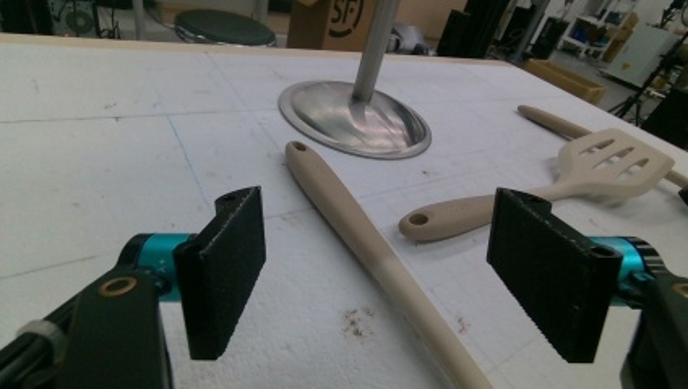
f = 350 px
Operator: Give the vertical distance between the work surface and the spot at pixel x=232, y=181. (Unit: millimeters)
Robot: 0
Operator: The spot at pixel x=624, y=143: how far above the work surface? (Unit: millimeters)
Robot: 39
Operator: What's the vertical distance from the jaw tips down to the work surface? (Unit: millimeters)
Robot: 73
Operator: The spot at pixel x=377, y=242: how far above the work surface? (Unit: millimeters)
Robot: 17
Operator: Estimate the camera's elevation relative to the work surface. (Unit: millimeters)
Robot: 145
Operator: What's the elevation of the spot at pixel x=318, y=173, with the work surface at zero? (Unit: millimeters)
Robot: 16
